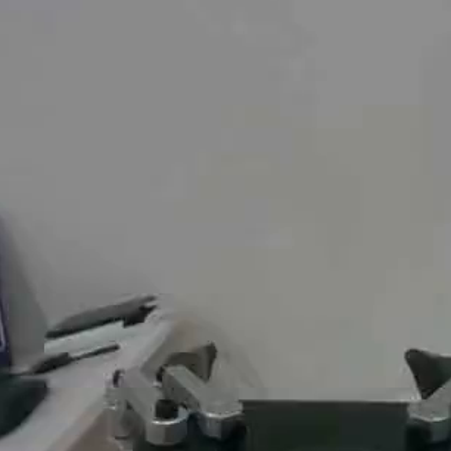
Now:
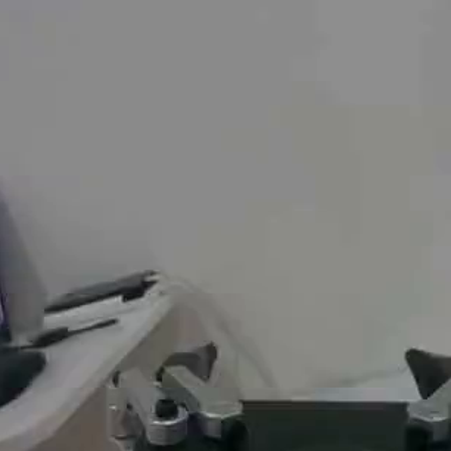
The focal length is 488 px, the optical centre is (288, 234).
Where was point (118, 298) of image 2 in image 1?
[119, 324]
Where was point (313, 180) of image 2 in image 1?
[308, 207]
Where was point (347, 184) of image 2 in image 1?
[341, 212]
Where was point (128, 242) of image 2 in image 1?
[129, 268]
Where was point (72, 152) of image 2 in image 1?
[74, 181]
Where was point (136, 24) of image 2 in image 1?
[137, 58]
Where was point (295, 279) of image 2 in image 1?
[292, 303]
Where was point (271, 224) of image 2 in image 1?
[269, 250]
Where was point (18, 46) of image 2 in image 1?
[22, 79]
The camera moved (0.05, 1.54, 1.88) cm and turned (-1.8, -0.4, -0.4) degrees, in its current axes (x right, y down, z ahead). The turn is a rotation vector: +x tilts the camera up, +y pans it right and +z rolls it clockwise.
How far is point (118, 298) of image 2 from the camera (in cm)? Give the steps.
Match in image 1: (119, 324)
Lens distortion: small
Without the rotation = (119, 324) rotated by (1.8, 0.4, 0.4) degrees = (123, 307)
Disparity in y = 307 - 298 = 9 px, too small to triangulate
Estimated depth: about 66.4 cm
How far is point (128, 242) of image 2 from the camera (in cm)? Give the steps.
Match in image 1: (129, 268)
Lens distortion: small
Without the rotation = (129, 268) rotated by (1.8, 0.4, 0.4) degrees = (133, 251)
Disparity in y = 251 - 242 = 9 px, too small to triangulate
Estimated depth: about 73.3 cm
